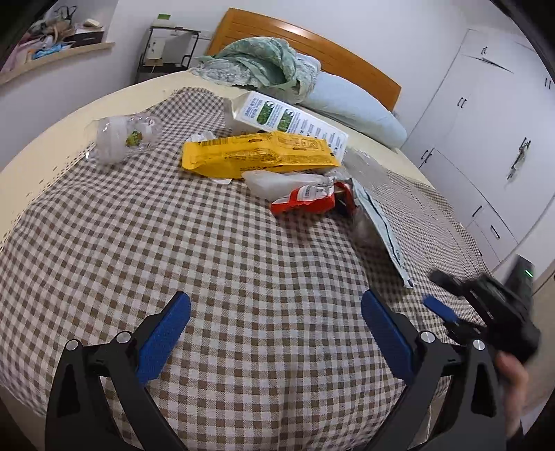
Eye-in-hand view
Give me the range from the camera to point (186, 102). I'd estimate 36.3 cm.
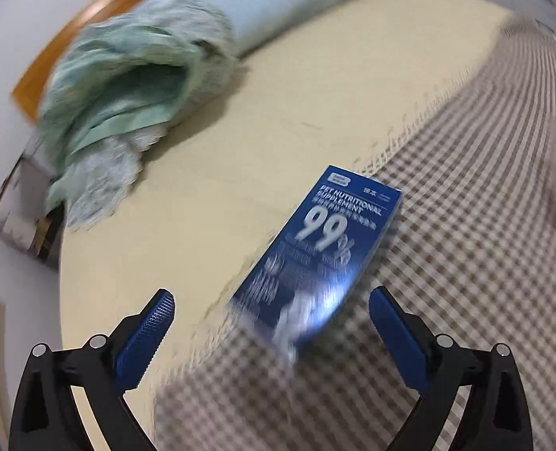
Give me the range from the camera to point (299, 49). I'd estimate 41.4 cm.
